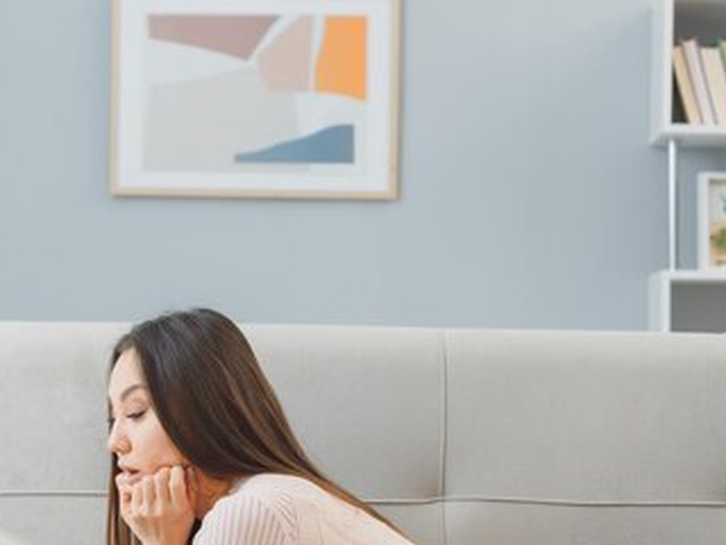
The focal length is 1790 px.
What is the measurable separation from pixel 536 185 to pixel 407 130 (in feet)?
1.08

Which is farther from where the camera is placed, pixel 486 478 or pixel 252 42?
pixel 252 42

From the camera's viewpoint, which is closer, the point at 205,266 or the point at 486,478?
the point at 486,478

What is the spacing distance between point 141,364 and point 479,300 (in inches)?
85.7

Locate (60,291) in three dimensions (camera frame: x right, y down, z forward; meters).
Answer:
(-0.71, 0.05, 4.19)

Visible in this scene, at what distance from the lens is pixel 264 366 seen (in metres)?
2.36

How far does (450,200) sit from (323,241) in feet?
1.03

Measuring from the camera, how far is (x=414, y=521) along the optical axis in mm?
2344

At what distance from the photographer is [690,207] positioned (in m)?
4.19

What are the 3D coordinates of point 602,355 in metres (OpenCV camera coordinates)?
(0.32, 0.11, 2.41)

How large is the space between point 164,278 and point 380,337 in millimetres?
1856

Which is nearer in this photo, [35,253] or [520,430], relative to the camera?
[520,430]

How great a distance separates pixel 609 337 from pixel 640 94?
187cm

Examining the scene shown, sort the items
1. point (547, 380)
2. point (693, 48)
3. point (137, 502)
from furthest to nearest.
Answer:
point (693, 48), point (547, 380), point (137, 502)

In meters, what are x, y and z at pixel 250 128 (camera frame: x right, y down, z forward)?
(-0.26, -0.34, 4.21)

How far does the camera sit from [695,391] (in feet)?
7.88

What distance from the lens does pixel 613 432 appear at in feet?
7.80

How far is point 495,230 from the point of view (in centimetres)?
420

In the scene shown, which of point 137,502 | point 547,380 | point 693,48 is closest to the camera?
point 137,502

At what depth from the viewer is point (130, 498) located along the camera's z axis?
2.03m

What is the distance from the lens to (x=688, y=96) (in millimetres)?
4002

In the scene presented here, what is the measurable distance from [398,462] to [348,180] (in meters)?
1.90

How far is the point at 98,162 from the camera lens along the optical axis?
13.8ft
